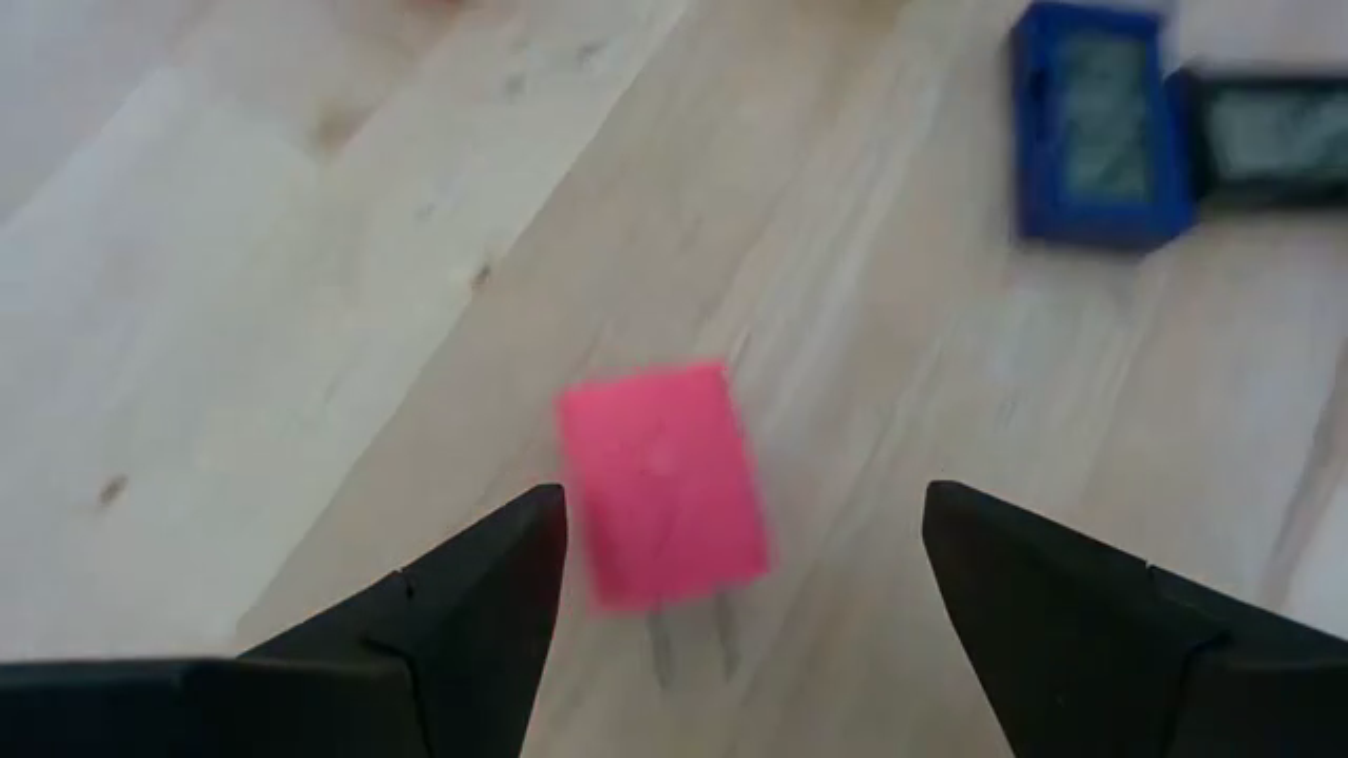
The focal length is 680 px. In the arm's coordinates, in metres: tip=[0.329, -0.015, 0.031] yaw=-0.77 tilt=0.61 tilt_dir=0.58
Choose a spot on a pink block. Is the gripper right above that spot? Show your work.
Pink block: pixel (664, 485)
Going straight down, the gripper lands at: (733, 508)
Error right in the image ≈ -0.012 m
Error up in the image ≈ 0.004 m
Image right, in the arm's axes = (cos(yaw), sin(yaw)) = (cos(-0.77), sin(-0.77)) = (0.718, -0.696)
Image up, in the arm's axes = (-sin(yaw), cos(yaw)) = (0.696, 0.718)
Move = error right * image right + error up * image up = -0.012 * (0.718, -0.696) + 0.004 * (0.696, 0.718) = (-0.006, 0.011) m
New position = tip + move = (0.329, -0.015) + (-0.006, 0.011) = (0.323, -0.004) m
Distance to move = sqrt((-0.006)^2 + 0.011^2) = 0.013 m
Lined up (within 0.02 m)? 0.013 < 0.02, so yes
